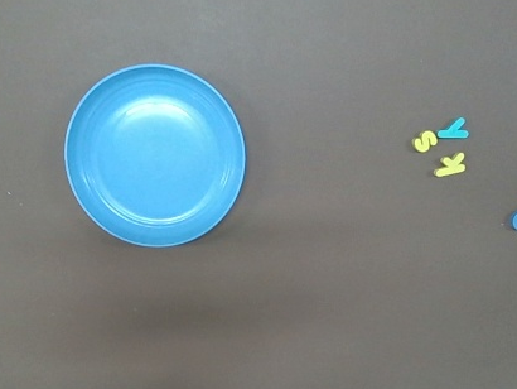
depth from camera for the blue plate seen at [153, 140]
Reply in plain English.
That's 54.6 cm.
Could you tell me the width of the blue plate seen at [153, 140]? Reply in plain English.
Around 19.6 cm across.
